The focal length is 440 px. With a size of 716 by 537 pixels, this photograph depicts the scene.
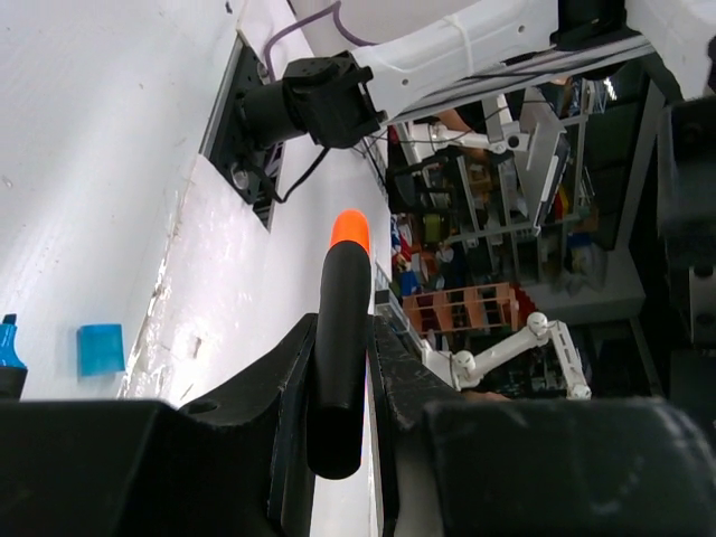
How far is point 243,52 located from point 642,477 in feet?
1.89

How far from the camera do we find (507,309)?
398.4 cm

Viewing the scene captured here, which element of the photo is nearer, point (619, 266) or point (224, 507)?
point (224, 507)

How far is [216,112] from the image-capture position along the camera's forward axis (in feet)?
1.45

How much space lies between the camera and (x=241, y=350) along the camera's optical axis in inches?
16.33

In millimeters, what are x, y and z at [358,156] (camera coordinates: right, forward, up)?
(-6, 915, 248)

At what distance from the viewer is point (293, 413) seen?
91 mm

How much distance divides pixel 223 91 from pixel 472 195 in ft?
14.65

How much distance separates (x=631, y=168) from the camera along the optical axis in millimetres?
4474

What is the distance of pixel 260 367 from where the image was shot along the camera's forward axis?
0.316 feet

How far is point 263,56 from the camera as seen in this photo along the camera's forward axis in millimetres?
561

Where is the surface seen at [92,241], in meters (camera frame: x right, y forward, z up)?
(-0.175, 0.282, 0.022)

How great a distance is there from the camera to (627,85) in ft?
13.15

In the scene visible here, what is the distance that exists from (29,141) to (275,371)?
257 millimetres

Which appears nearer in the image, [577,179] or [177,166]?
[177,166]

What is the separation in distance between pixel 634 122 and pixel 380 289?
4.39 m

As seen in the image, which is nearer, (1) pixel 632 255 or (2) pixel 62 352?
(2) pixel 62 352
